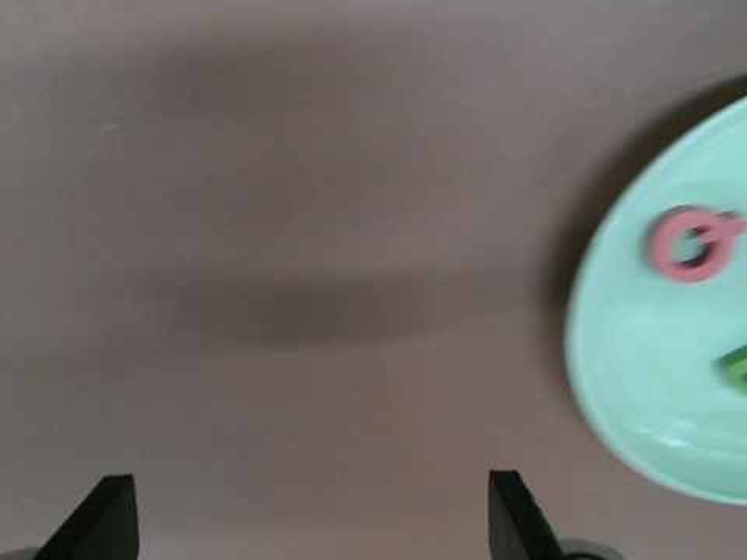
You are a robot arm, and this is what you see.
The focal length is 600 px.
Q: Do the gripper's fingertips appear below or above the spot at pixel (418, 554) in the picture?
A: In the picture, the gripper's fingertips are above the spot at pixel (418, 554).
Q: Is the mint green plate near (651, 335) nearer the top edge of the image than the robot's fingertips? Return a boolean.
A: True.
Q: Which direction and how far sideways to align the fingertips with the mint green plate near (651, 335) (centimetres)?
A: 14.5 cm to the right, more or less.
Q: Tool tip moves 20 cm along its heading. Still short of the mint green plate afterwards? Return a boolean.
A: False
